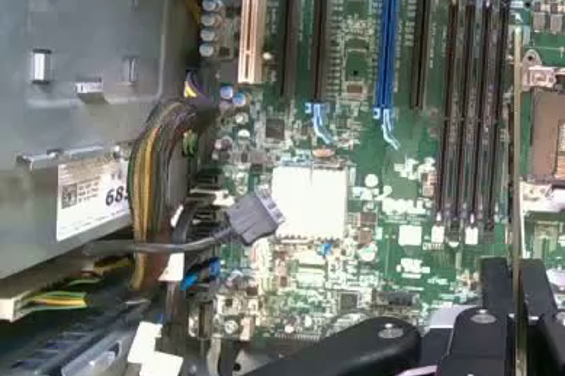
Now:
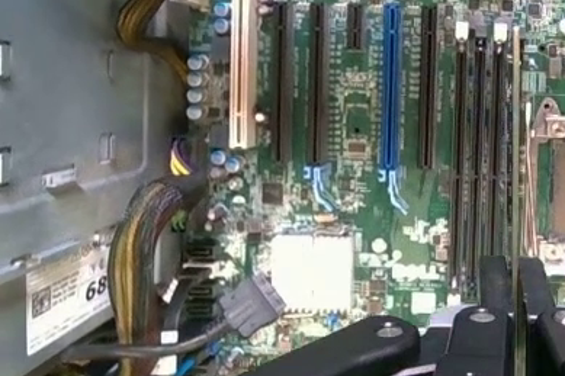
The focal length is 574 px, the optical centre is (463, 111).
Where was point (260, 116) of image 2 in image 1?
[267, 56]
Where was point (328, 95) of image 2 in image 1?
[330, 39]
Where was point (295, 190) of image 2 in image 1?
[296, 127]
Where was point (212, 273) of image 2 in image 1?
[216, 200]
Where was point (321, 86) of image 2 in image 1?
[324, 31]
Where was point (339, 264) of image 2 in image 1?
[333, 196]
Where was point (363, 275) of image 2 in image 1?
[356, 207]
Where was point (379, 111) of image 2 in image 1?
[376, 56]
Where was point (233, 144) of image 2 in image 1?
[241, 79]
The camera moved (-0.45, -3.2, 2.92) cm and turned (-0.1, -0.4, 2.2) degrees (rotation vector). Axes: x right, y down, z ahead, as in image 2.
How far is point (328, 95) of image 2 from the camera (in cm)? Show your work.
In image 1: (330, 39)
Lens distortion: small
Without the rotation = (330, 39) rotated by (0.1, 0.4, -2.2) degrees = (332, 43)
Parallax in y = 43 - 95 = -52 px
Pixels from centre = 43 - 111 = -68 px
Depth = (focal length * move down - pixels from centre * move ahead) / parallax = (574 * (-3.2) - (-68) * 2.92) / (-52) = (-1836.8 - (-198.56)) / (-52) = -1638.24 / (-52) = 31.5 cm
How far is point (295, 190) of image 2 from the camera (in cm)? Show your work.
In image 1: (296, 127)
Lens distortion: small
Without the rotation = (296, 127) rotated by (0.1, 0.4, -2.2) degrees = (301, 132)
Parallax in y = 132 - 190 = -58 px
Pixels from centre = 132 - 111 = 21 px
Depth = (focal length * move down - pixels from centre * move ahead) / parallax = (574 * (-3.2) - 21 * 2.92) / (-58) = (-1836.8 - 61.32) / (-58) = -1898.12 / (-58) = 32.7 cm
